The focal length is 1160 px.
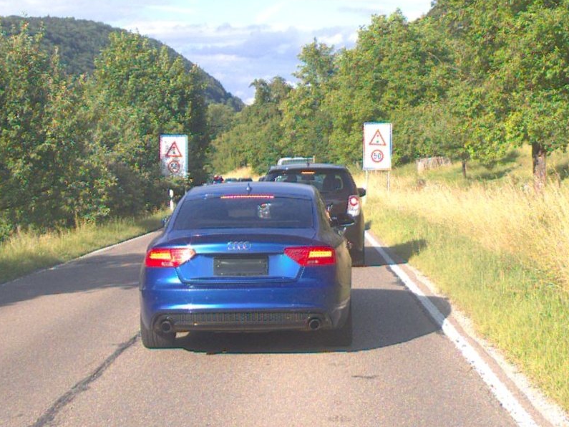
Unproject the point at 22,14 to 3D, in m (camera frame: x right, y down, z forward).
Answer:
(-6.64, -4.83, 29.65)

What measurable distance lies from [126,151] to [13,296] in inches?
1459

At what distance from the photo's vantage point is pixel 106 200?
137 feet

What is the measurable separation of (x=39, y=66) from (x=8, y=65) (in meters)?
1.54

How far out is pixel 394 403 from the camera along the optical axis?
299 inches

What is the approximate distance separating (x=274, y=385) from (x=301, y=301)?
2.70 feet

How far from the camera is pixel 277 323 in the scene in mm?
9121

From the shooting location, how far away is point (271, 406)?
7660 mm

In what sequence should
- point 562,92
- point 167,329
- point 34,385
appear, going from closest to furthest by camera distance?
point 34,385 → point 167,329 → point 562,92

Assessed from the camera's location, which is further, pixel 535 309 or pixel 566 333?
pixel 535 309

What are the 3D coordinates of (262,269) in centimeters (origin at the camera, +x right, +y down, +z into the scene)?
(-17, 42, 931)

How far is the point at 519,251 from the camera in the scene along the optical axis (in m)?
16.7

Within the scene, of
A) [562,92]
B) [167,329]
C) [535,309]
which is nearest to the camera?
[167,329]

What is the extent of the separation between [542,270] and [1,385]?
26.5 ft

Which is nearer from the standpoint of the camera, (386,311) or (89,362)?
(89,362)

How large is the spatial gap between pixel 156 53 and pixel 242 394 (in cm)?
5466

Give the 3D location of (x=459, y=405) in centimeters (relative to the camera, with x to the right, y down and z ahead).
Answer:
(115, 120, 758)

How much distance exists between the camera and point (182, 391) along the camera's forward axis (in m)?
8.13

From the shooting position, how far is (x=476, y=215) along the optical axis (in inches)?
881

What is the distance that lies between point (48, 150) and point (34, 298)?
15855mm

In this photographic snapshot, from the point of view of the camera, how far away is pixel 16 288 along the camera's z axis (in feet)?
54.3

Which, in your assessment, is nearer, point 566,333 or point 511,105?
point 566,333

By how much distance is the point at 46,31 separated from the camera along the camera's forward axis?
30407 mm
